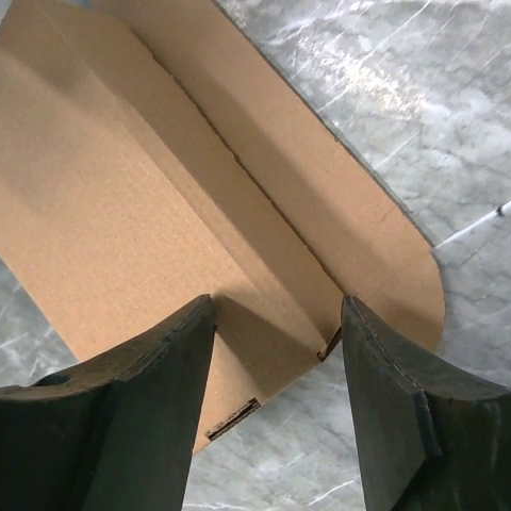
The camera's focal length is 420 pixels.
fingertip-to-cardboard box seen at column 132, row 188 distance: 68 mm.
